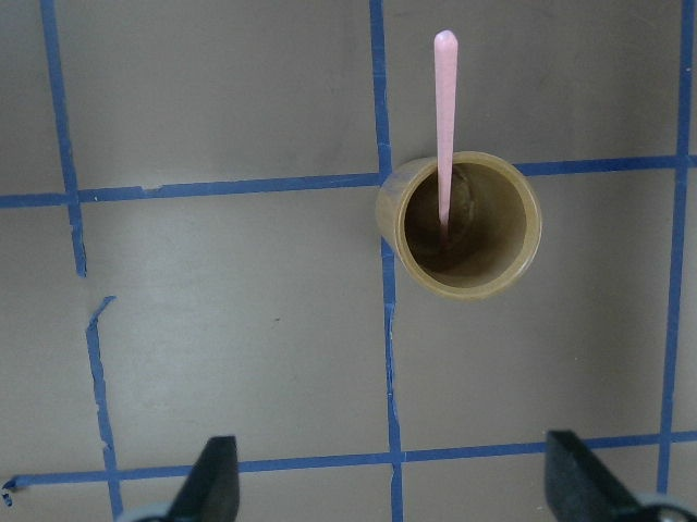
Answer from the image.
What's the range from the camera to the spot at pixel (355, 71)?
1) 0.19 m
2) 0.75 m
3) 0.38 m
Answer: 3) 0.38 m
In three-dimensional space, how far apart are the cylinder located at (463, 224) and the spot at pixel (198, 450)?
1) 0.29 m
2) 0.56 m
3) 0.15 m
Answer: 1) 0.29 m
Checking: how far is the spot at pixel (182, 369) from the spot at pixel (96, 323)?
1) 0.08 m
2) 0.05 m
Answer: 1) 0.08 m
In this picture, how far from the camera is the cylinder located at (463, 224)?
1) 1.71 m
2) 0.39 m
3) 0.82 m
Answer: 2) 0.39 m
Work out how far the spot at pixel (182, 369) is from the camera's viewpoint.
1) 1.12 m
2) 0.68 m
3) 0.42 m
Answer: 3) 0.42 m
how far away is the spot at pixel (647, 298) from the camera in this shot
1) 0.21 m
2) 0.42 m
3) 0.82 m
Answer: 2) 0.42 m
